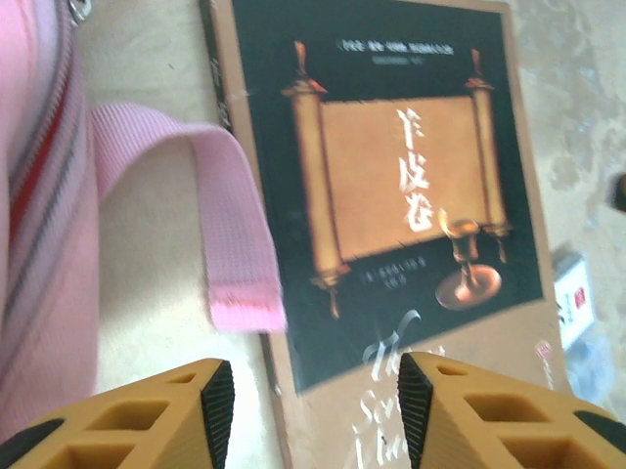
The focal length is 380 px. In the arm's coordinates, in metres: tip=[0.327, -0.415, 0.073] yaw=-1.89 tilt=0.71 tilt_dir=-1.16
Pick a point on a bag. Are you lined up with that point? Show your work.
Bag: at (66, 153)
Where the gripper would land if lowered straight down: (248, 334)
Gap right in the image: about -0.051 m
Gap up in the image: about 0.053 m
Image right, in the arm's axes = (cos(yaw), sin(yaw)) = (cos(-1.89), sin(-1.89)) = (-0.314, -0.949)
Image up, in the arm's axes = (-sin(yaw), cos(yaw)) = (0.949, -0.314)
Move = gap right * image right + gap up * image up = -0.051 * (-0.314, -0.949) + 0.053 * (0.949, -0.314) = (0.066, 0.032) m
Target = tip + move = (0.327, -0.415) + (0.066, 0.032) = (0.393, -0.383) m
Distance to move = sqrt(0.066^2 + 0.032^2) = 0.073 m
Lined up (within 0.02 m)? 0.073 >= 0.02, so no
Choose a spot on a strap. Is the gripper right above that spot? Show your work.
Strap: at (240, 254)
Where the gripper would land if lowered straight down: (248, 334)
Gap right in the image: about -0.002 m
Gap up in the image: about 0.027 m
Image right, in the arm's axes = (cos(yaw), sin(yaw)) = (cos(-1.89), sin(-1.89)) = (-0.314, -0.949)
Image up, in the arm's axes = (-sin(yaw), cos(yaw)) = (0.949, -0.314)
Move = gap right * image right + gap up * image up = -0.002 * (-0.314, -0.949) + 0.027 * (0.949, -0.314) = (0.026, -0.007) m
Target = tip + move = (0.327, -0.415) + (0.026, -0.007) = (0.353, -0.422) m
Distance to move = sqrt(0.026^2 + (-0.007)^2) = 0.027 m
Lined up (within 0.02 m)? 0.027 >= 0.02, so no
